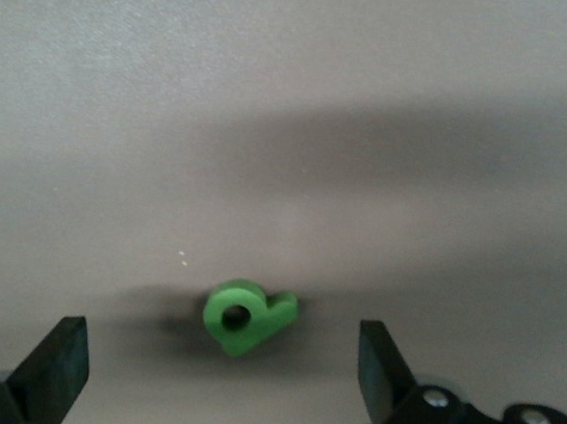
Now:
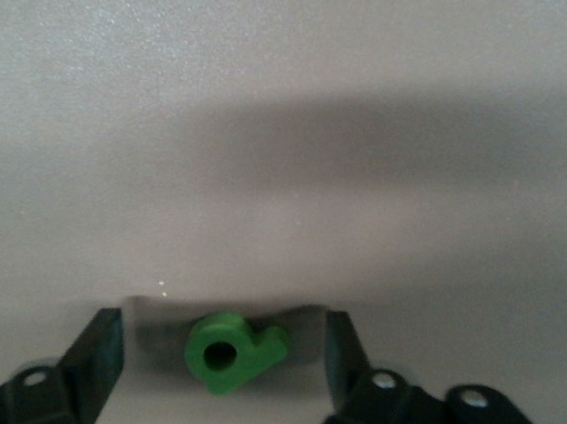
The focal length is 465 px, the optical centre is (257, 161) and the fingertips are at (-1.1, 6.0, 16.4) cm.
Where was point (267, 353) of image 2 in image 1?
[280, 315]
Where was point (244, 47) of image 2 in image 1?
[257, 36]
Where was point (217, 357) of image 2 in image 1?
[233, 319]
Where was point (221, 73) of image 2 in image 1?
[237, 62]
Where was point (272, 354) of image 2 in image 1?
[284, 315]
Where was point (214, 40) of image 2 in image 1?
[230, 30]
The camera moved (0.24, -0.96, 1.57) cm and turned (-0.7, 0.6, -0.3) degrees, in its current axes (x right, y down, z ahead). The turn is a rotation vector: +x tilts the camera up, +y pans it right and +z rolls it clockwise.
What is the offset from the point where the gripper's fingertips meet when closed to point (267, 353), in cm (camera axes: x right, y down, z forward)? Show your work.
In image 1: (280, 315)
Lens distortion: small
With the camera's turn undone = (280, 315) rotated by (0.7, -0.6, 0.3) degrees = (274, 309)
Disparity in y = 309 - 353 = -44 px
Pixels from centre = 309 - 161 = 148 px
Depth = (focal length × move down - pixels from centre × move ahead) / disparity = (465 × (-0.96) - 148 × 1.57) / (-44) = (-446.4 - 232.36) / (-44) = -678.76 / (-44) = 15.4 cm
Right of the camera = (x - centre x) × depth / focal length = (267 - 257) × 15.4 / 465 = 0.3 cm
Down from the camera = (y - centre y) × depth / focal length = (353 - 161) × 15.4 / 465 = 6.4 cm
Offset = (right, down, depth) - fingertips = (0.3, 6.4, 15.4) - (-1.1, 6.0, 16.4) = (1.4, 0.4, -1.0) cm
Would the fingertips close on that exact spot? yes
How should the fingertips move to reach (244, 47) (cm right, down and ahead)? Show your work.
In image 1: (257, 36)
Lens distortion: small
With the camera's turn undone = (257, 36) rotated by (0.7, -0.6, 0.3) degrees = (253, 30)
Disparity in y = 30 - 47 = -17 px
Pixels from centre = 30 - 161 = -131 px
Depth = (focal length × move down - pixels from centre × move ahead) / disparity = (465 × (-0.96) - (-131) × 1.57) / (-17) = (-446.4 - (-205.67)) / (-17) = -240.73 / (-17) = 14.2 cm
Right of the camera = (x - centre x) × depth / focal length = (244 - 257) × 14.2 / 465 = -0.4 cm
Down from the camera = (y - centre y) × depth / focal length = (47 - 161) × 14.2 / 465 = -3.5 cm
Offset = (right, down, depth) - fingertips = (-0.4, -3.5, 14.2) - (-1.1, 6.0, 16.4) = (0.7, -9.5, -2.2) cm
Would the fingertips close on that exact spot? no
